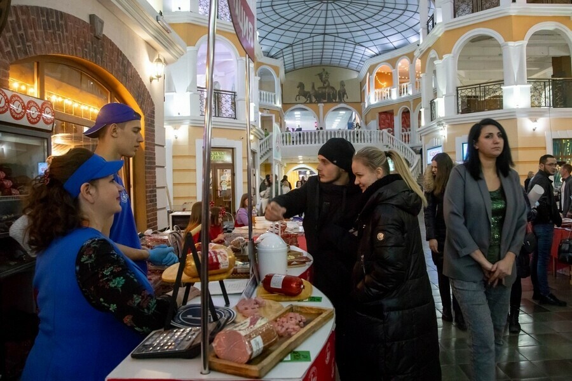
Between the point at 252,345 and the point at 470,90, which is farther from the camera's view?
the point at 470,90

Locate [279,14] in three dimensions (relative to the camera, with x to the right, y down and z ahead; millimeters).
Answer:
(-338, -9833, 21641)

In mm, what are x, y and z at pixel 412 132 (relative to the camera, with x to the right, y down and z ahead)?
(7477, -3447, 22922)

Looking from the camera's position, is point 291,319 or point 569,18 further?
point 569,18

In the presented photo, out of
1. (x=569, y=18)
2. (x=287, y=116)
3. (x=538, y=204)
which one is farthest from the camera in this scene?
(x=287, y=116)

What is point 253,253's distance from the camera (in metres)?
2.23

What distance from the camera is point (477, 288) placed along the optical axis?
240 centimetres

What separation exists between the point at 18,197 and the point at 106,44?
238cm

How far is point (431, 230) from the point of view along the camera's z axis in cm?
400

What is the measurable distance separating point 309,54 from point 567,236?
26.1 meters

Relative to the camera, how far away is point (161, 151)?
6.43 m

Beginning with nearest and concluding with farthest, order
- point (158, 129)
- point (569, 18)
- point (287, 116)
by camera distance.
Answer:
point (158, 129), point (569, 18), point (287, 116)

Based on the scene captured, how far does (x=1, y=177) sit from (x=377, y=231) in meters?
2.81

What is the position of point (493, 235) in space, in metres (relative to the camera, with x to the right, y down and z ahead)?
(1.32, 0.28, 2.46)

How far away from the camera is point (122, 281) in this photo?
1.31m

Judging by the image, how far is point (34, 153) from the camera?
3.30 meters

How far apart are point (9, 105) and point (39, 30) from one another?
3.07ft

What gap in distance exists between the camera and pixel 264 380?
1214 mm

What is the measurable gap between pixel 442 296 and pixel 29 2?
4879 mm

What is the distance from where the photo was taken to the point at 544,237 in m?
4.64

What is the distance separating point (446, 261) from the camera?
8.32ft

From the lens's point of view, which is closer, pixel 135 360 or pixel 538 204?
pixel 135 360

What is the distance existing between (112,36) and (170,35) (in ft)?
5.41
